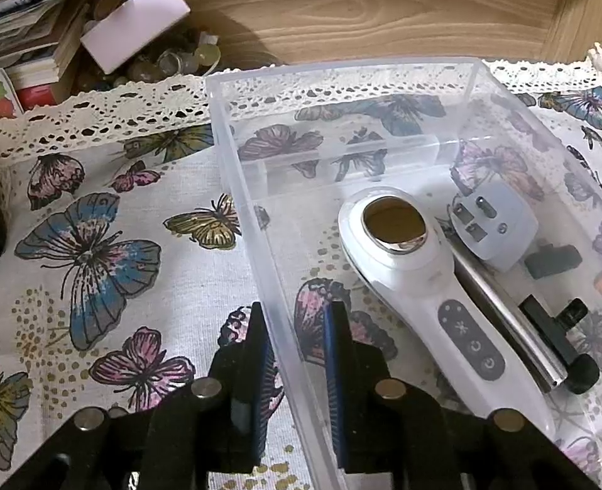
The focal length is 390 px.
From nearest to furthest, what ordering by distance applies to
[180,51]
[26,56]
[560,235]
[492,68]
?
[26,56] → [560,235] → [180,51] → [492,68]

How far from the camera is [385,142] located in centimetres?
24.3

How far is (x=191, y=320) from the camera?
0.565 ft

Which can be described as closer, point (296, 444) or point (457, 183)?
point (296, 444)

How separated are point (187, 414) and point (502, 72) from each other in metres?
0.374

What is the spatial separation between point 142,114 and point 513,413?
0.789 feet

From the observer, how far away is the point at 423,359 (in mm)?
167

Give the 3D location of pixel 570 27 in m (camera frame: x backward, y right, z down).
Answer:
(-0.323, 0.328, -0.255)

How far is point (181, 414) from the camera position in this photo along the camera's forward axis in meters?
0.071

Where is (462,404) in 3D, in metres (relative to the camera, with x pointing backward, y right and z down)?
(-0.149, 0.070, 0.071)

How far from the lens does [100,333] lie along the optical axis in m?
0.166

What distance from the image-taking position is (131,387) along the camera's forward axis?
152 millimetres

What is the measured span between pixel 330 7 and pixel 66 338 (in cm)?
33.0

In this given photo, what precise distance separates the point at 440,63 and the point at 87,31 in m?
0.224

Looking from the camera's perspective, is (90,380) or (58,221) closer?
(90,380)

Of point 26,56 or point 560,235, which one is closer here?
point 26,56

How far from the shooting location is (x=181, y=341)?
16.6cm

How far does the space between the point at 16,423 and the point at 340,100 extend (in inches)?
9.34

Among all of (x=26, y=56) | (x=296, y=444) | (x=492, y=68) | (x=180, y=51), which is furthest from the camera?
(x=492, y=68)

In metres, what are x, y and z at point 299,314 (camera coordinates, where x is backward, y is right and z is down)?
(-0.180, -0.001, 0.033)

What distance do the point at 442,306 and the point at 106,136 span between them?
0.707ft

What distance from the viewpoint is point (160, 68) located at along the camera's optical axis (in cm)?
22.4

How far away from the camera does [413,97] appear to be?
20.6 centimetres
